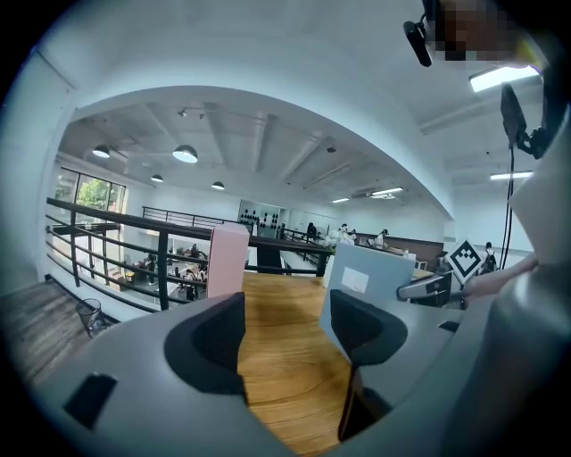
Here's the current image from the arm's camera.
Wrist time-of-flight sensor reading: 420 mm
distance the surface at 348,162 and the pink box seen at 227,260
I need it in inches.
Somewhere around 182.2 inches.

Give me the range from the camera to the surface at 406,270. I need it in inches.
Its depth is about 8.8 inches.

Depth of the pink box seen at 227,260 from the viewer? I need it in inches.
8.2 inches.

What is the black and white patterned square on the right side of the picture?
It looks like a printed square marker of the kind cameras use for tracking.

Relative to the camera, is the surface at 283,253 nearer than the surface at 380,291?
No

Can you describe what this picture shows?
A wide-angle view from a gripper shows its open jaws over a wooden surface with a pink and a pale blue box-like object, with railings and a large white-ceilinged room beyond.

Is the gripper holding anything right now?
No, nothing is between its jaws.

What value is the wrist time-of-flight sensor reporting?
420 mm

